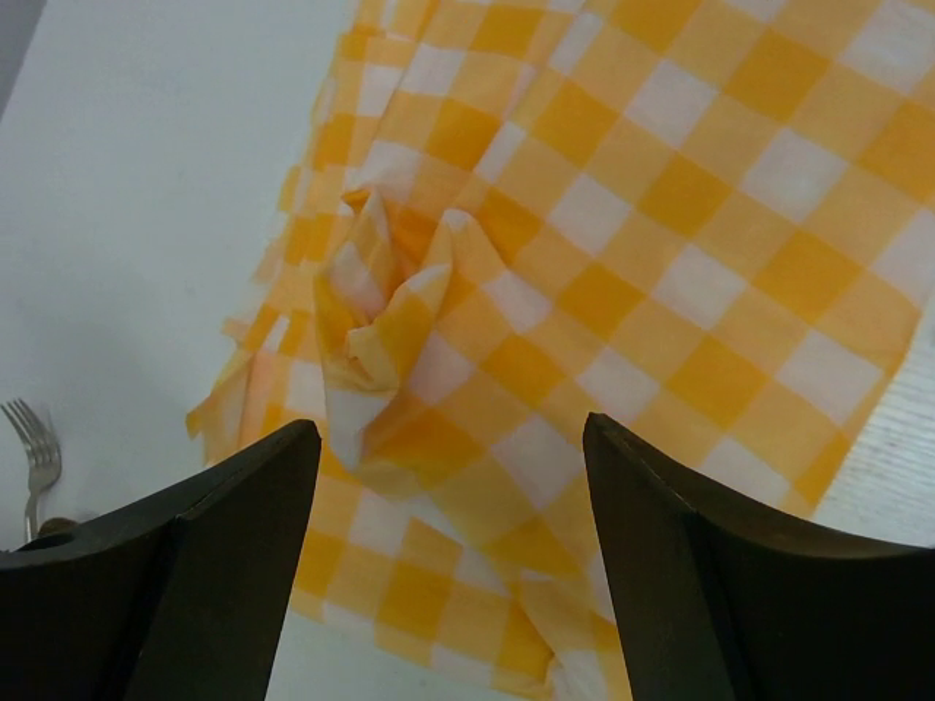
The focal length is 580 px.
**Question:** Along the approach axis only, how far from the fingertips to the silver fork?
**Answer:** 10.3 cm

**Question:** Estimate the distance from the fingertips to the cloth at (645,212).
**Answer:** 12.4 cm

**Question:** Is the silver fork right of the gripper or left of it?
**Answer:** left

